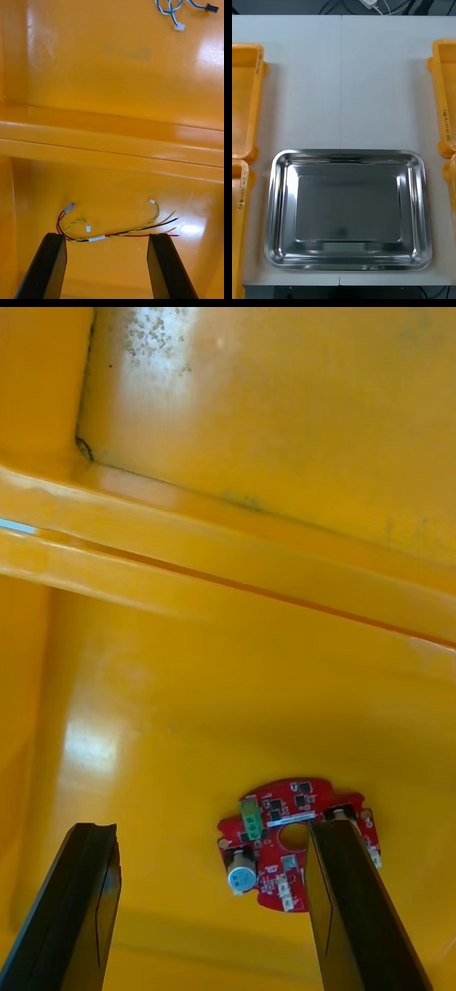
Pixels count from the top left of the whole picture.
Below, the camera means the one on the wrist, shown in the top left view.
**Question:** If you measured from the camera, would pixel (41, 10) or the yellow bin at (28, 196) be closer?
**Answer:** pixel (41, 10)

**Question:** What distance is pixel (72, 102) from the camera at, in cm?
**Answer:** roughly 20.1 centimetres

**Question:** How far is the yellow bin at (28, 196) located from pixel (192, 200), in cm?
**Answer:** roughly 21.6 centimetres

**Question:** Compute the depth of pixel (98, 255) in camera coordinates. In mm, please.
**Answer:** roughly 273 millimetres

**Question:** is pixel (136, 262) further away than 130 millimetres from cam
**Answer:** yes

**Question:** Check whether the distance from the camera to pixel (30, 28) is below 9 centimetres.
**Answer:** no

